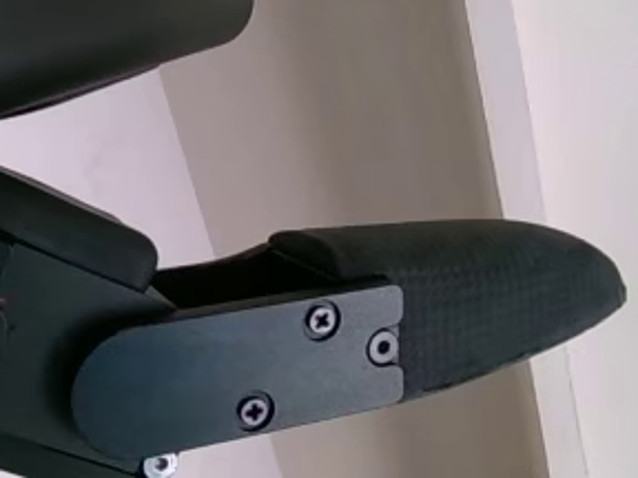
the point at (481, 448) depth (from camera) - 74.3 centimeters
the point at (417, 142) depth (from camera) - 66.1 centimeters
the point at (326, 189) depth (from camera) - 67.0 centimeters
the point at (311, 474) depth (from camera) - 74.6 centimeters
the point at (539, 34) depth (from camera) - 64.3 centimeters
